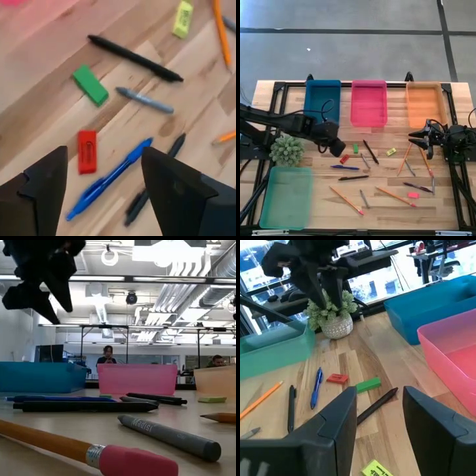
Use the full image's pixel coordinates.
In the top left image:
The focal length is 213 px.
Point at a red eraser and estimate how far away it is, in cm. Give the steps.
Position in the image: (86, 151)
Edge pixels: (87, 130), (87, 174)
Span in pixels = 174 - 130 = 44 px
Real span ≈ 5.1 cm
Depth = focal length · real span / span in pixels = 213 · 5.1 / 44 = 24.7 cm
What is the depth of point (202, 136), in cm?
31.0
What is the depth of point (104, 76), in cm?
26.0
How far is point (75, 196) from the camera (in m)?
0.24
